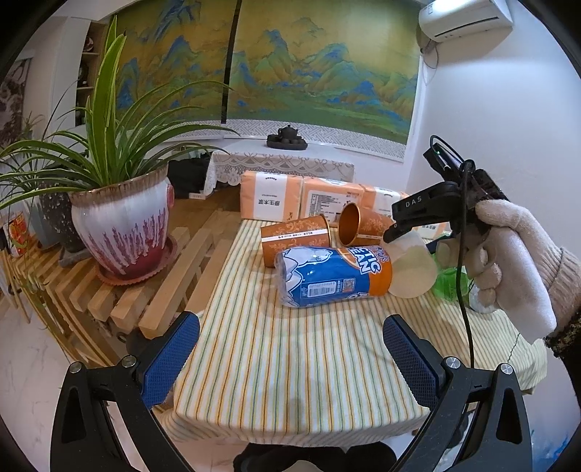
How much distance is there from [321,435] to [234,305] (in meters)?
0.17

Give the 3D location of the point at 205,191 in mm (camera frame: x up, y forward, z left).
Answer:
(287, 1060, 443)

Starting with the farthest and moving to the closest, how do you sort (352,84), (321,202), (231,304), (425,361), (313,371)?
(352,84) → (321,202) → (231,304) → (313,371) → (425,361)

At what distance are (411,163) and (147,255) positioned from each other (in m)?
2.02

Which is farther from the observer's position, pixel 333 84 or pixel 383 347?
pixel 333 84

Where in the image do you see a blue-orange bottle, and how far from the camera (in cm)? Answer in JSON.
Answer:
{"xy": [334, 276], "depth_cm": 22.2}

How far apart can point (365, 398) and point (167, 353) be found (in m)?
0.17

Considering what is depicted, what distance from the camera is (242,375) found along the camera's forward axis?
0.17 metres

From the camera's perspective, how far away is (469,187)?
159 mm

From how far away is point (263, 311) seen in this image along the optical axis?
0.24m

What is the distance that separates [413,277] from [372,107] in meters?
1.70

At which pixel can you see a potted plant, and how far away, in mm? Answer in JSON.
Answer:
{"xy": [123, 225], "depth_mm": 205}

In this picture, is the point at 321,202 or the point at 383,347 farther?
the point at 321,202

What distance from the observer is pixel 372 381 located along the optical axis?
175 mm

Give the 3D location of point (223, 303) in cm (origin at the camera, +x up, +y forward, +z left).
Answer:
(-6.4, 24.1, 7.8)

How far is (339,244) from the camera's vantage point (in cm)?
38.1

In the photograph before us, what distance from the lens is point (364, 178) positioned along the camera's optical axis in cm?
177.0

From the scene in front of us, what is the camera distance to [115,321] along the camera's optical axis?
21.7 cm

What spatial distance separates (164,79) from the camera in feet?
4.06
